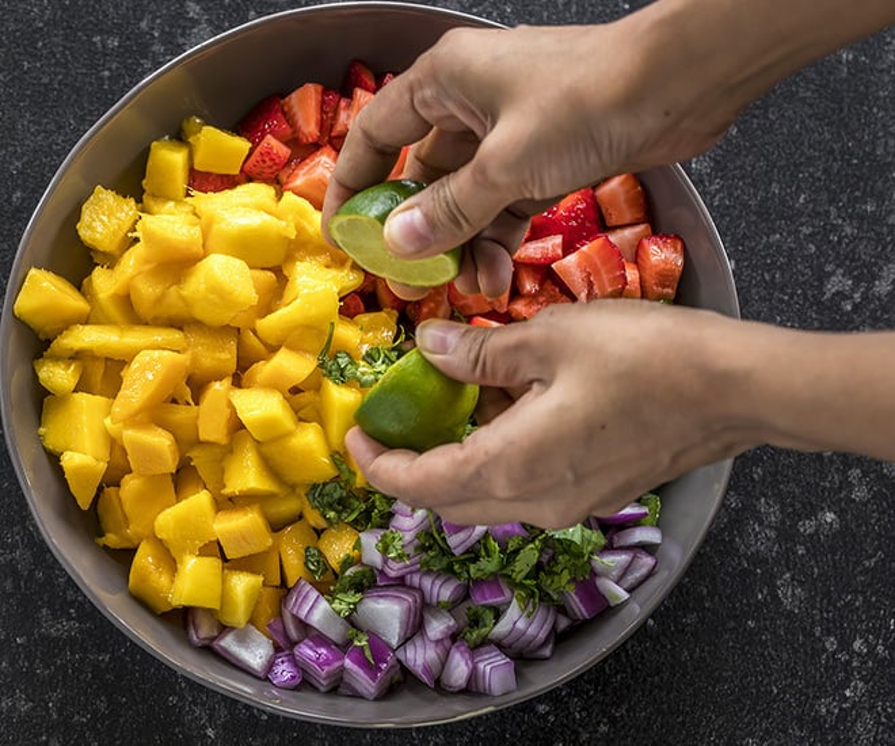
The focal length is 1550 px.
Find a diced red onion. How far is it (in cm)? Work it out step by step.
Pixel: (316, 612)
Edges: (292, 587), (347, 640)
Apparent span = √((347 − 292)² + (640 − 587)²) = 76 px
Actual span ≈ 3.1 cm
Depth = focal length × actual span / apparent span = 1550 × 3.1 / 76 = 63.2 cm
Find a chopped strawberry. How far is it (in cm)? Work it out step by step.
Pixel: (568, 220)
Edges: (525, 239), (595, 208)
Apparent span = √((595 − 525)² + (239 − 208)²) = 77 px
Actual span ≈ 3.3 cm
Depth = focal length × actual span / apparent span = 1550 × 3.3 / 77 = 66.4 cm
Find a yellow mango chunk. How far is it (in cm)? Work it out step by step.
Pixel: (115, 341)
Edges: (50, 343), (185, 338)
Apparent span = √((185 − 50)² + (343 − 338)²) = 135 px
Actual span ≈ 5.4 cm
Depth = focal length × actual span / apparent span = 1550 × 5.4 / 135 = 62.0 cm
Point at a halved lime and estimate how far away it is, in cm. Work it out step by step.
Pixel: (372, 243)
Edges: (345, 202), (442, 284)
Apparent span = √((442 − 345)² + (284 − 202)²) = 127 px
Actual span ≈ 4.6 cm
Depth = focal length × actual span / apparent span = 1550 × 4.6 / 127 = 56.1 cm
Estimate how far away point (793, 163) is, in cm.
69.2
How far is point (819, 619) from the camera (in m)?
0.68
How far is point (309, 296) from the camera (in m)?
0.62
